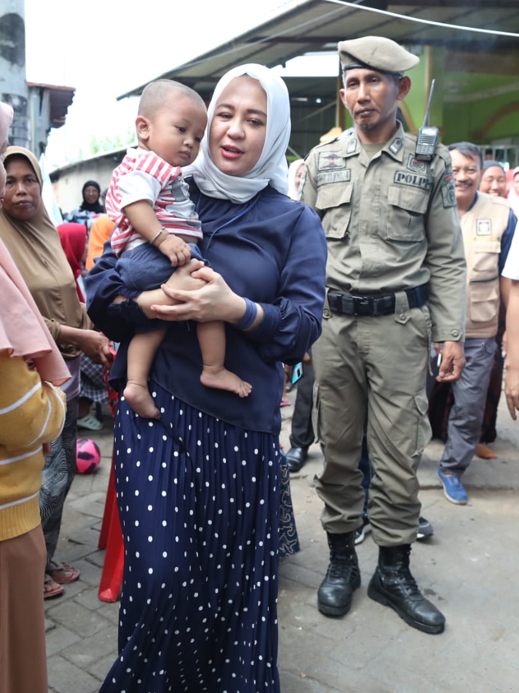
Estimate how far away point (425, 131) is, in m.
3.062
